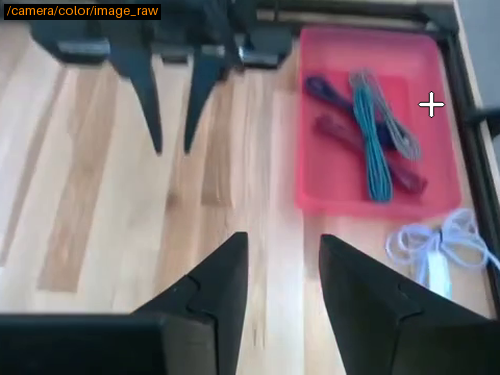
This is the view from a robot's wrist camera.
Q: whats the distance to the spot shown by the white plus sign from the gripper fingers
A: 44.0 cm
